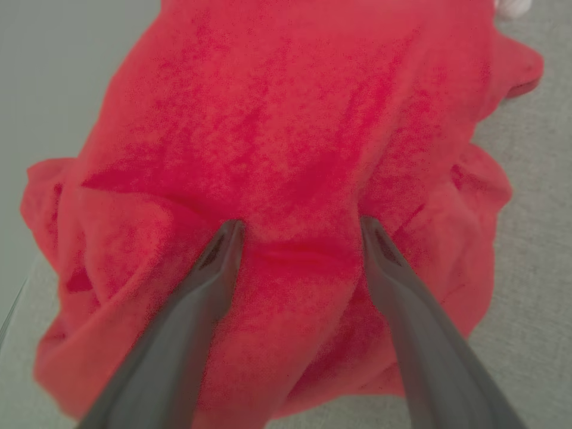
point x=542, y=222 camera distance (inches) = 5.0
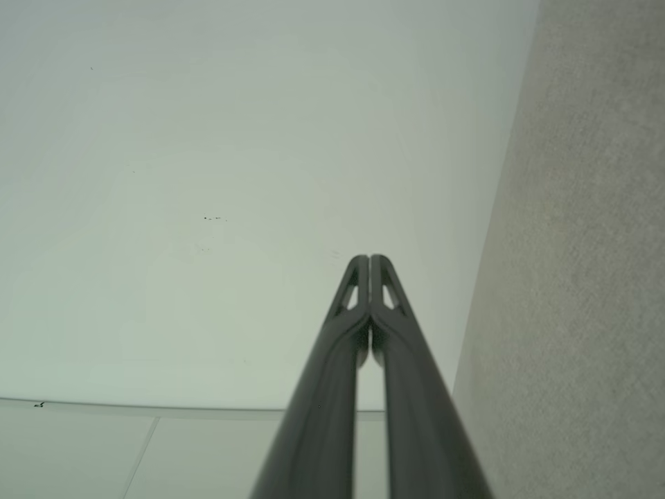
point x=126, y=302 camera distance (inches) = 29.8
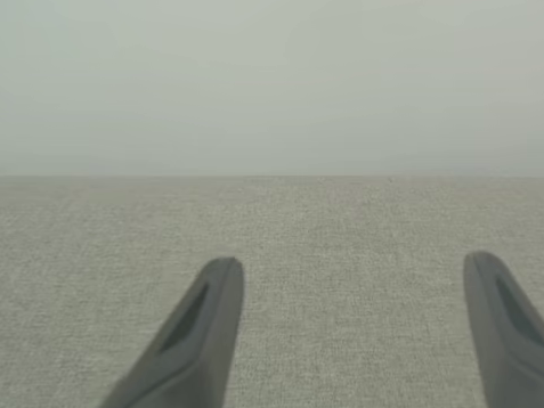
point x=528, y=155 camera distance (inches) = 23.3
